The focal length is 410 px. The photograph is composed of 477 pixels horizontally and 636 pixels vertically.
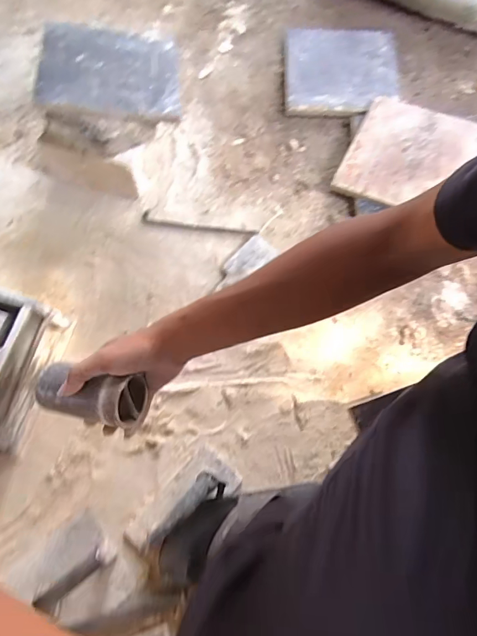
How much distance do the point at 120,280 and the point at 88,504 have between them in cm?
38.6

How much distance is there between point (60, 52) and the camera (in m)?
0.713

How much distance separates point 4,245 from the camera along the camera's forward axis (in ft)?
2.555

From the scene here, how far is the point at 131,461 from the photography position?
0.672m

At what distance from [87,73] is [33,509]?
2.393 feet

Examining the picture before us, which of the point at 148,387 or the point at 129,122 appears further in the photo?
the point at 129,122

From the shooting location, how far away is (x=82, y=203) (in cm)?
82.2

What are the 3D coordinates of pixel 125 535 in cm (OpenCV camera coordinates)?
(-17.4, 33.6, 63.3)

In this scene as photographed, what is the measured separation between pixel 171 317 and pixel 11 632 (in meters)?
0.294

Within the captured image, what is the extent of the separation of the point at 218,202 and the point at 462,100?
0.613 m

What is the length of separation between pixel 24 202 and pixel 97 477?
54.1cm

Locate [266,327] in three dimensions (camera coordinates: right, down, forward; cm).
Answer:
(2.9, 1.0, 43.2)

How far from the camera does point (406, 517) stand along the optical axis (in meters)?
0.259

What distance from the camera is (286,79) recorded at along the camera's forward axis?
2.995 feet

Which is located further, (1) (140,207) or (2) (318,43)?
(2) (318,43)

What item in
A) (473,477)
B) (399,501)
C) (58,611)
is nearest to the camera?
(399,501)

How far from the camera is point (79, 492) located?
0.659m

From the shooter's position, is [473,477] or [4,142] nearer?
[473,477]

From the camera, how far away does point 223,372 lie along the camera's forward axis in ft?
2.373

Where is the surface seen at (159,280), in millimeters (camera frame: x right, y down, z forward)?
(-150, -72, 774)

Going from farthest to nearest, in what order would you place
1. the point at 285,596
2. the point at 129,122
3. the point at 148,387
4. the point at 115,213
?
the point at 115,213, the point at 129,122, the point at 148,387, the point at 285,596

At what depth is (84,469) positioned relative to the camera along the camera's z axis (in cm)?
66.9

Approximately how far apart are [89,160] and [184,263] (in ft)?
0.830
